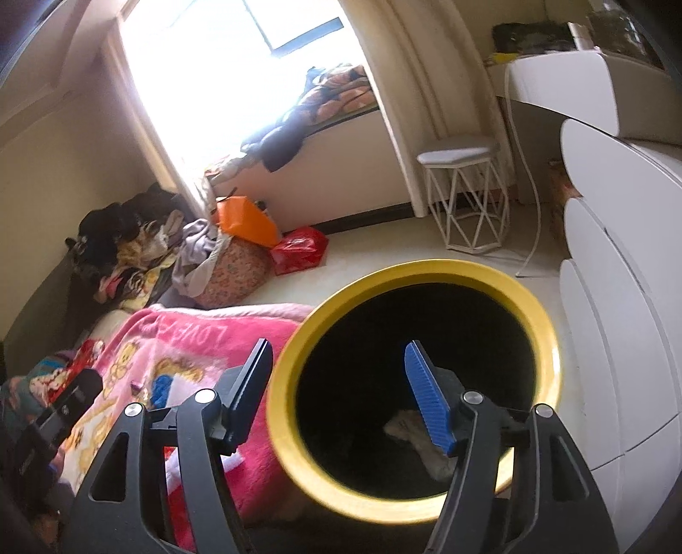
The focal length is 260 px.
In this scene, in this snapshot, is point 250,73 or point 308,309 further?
point 250,73

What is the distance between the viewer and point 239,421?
2.84 inches

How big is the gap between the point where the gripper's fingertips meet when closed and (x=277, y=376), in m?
0.15

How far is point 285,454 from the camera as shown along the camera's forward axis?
6.95 inches

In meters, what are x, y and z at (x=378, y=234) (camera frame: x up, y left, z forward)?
(0.258, -0.222, 1.459)

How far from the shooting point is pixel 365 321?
31.4cm

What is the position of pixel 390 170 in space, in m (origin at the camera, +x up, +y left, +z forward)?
(0.581, -0.272, 1.288)

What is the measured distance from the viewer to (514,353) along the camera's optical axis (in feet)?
0.67

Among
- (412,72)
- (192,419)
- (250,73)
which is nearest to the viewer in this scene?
(192,419)

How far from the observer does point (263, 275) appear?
1612mm

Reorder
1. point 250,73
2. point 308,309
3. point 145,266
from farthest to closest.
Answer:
point 145,266 → point 250,73 → point 308,309

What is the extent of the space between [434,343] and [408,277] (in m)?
0.10

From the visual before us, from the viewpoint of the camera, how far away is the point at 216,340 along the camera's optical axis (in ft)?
1.27

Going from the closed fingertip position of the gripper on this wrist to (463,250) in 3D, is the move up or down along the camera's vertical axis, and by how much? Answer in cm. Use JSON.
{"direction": "up", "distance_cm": 16.4}

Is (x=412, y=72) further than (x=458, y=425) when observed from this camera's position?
Yes

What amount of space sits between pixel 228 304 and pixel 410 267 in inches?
56.30

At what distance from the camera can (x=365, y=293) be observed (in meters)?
0.31

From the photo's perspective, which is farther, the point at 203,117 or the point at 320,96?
the point at 203,117

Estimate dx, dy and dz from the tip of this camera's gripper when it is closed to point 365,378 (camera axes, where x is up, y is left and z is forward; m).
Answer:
(-0.090, -0.032, 0.192)

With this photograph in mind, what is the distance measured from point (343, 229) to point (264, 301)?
666 millimetres

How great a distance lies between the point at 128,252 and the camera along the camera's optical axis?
1.31m

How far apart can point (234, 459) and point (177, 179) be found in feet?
6.25

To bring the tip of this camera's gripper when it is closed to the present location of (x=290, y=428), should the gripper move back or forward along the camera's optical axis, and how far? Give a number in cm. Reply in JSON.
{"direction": "forward", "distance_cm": 7.3}

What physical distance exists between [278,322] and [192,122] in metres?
2.10

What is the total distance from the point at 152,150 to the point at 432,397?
2.18m

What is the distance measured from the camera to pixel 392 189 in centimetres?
136.9

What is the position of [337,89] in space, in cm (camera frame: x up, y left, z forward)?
(96.5, 1.1, 107.0)
